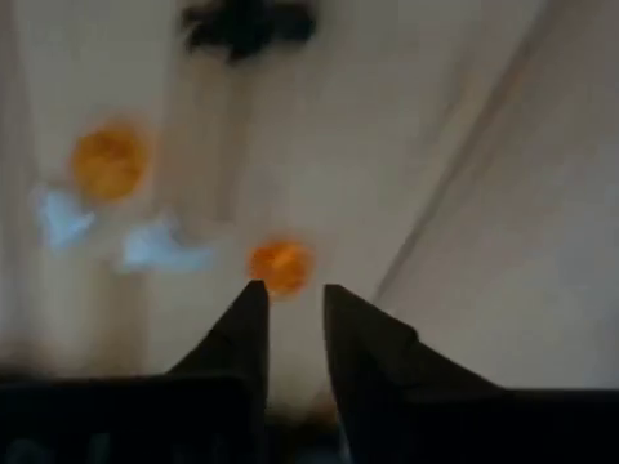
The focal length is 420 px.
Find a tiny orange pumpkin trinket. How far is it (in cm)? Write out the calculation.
Location: (110, 156)
Endpoints: (95, 130), (126, 195)
Apparent size = √((126 − 95)² + (195 − 130)²) = 72 px
Physical size ≈ 2.3 cm
Depth = focal length × physical size ÷ apparent size = 420 × 2.3 ÷ 72 = 13.4 cm
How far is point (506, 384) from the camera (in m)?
0.193
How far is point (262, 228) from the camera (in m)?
0.150
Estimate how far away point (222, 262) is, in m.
0.160
